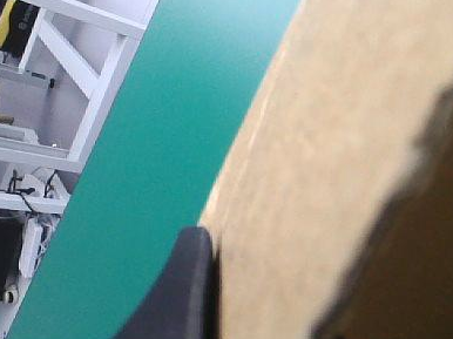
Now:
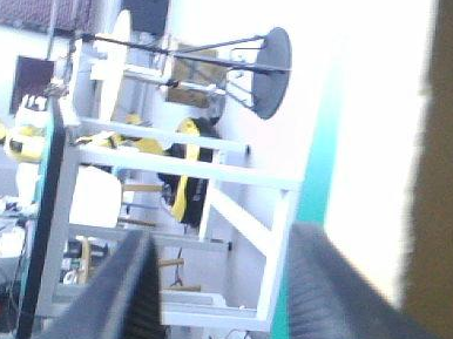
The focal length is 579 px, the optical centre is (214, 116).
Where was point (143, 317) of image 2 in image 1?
on the gripper
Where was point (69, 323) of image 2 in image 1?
on the gripper
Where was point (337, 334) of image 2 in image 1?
on the gripper
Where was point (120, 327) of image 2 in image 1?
on the gripper
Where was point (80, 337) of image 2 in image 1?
on the gripper
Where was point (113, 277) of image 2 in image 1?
on the gripper
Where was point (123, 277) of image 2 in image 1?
on the gripper
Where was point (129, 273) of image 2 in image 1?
on the gripper
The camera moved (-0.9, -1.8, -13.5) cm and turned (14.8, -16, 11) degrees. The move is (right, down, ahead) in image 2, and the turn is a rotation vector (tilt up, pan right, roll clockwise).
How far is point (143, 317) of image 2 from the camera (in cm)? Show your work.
In image 1: it moves with the camera, so can't triangulate
Estimated depth: about 10.0 cm
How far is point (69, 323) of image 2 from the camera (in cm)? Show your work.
In image 1: it moves with the camera, so can't triangulate
Estimated depth: about 8.2 cm
